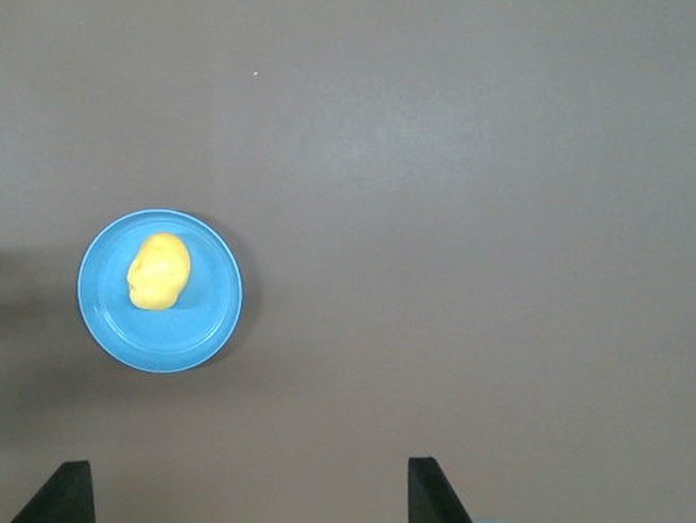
Comparing the blue plate located at (176, 339) with the yellow potato, is it an error to call the blue plate located at (176, 339) the larger one? no
Held at the same distance in front of a wrist camera, which would block more of the view, the yellow potato or the blue plate located at (176, 339)? the blue plate
